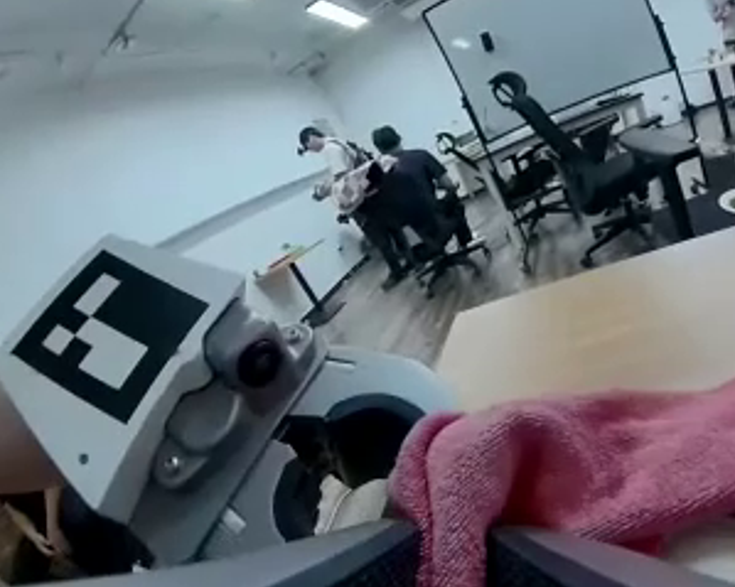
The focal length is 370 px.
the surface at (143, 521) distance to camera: 11.1 centimetres
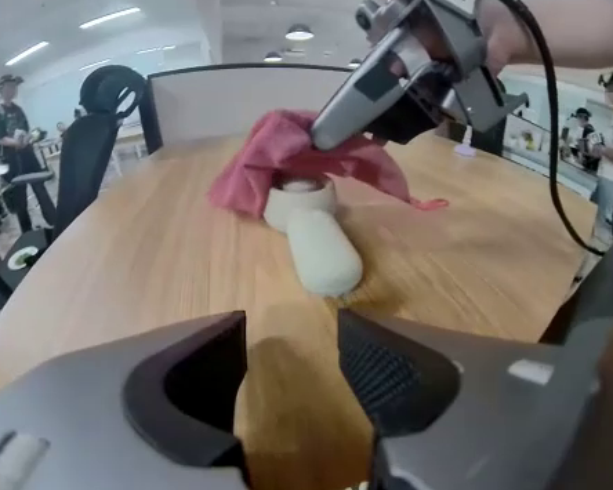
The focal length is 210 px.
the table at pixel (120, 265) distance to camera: 14.6 centimetres
